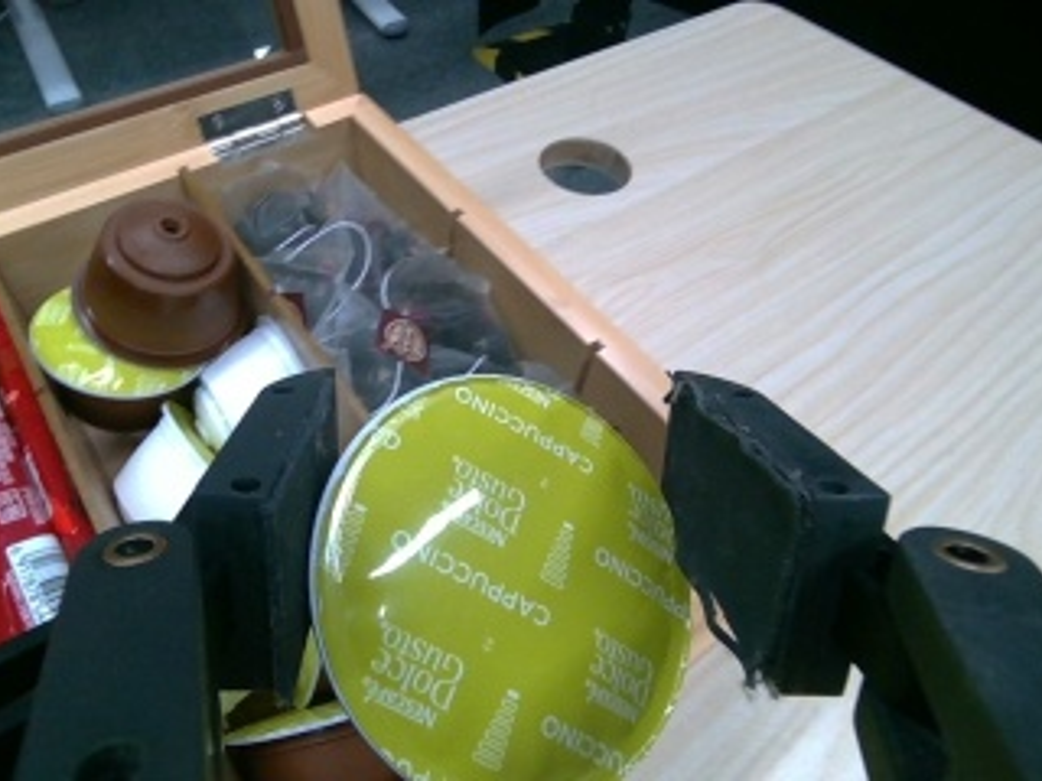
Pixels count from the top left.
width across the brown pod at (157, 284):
4.8 cm
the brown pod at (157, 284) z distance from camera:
20.1 cm
